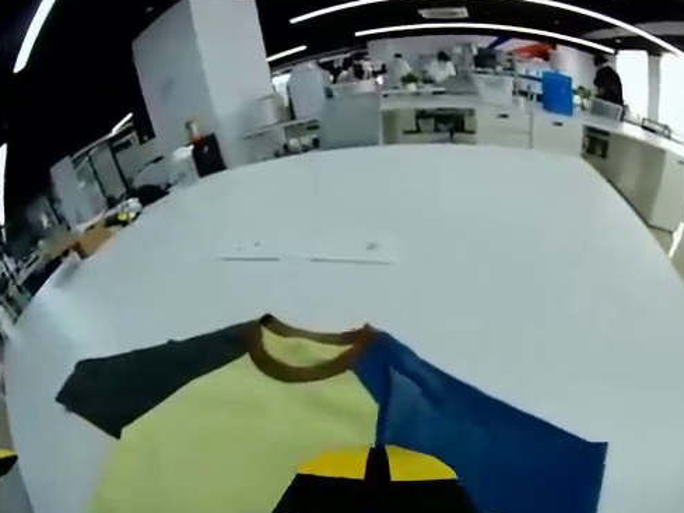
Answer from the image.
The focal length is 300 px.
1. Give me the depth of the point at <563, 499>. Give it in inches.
approximately 3.9 in
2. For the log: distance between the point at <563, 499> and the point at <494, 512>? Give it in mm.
approximately 51 mm
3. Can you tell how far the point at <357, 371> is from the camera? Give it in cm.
approximately 24.3 cm
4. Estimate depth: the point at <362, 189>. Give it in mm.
approximately 604 mm
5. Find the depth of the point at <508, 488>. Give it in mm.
approximately 121 mm
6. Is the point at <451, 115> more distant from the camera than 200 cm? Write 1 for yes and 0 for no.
1
